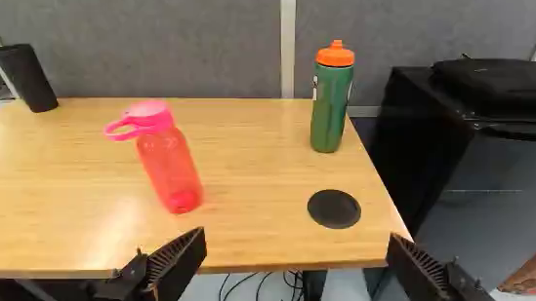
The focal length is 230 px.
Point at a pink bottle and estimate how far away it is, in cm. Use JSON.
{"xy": [170, 167], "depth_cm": 33.4}
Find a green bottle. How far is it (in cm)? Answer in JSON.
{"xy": [330, 107], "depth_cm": 47.2}
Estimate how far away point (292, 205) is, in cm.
40.8
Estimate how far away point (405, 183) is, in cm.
70.4
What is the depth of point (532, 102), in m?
0.50
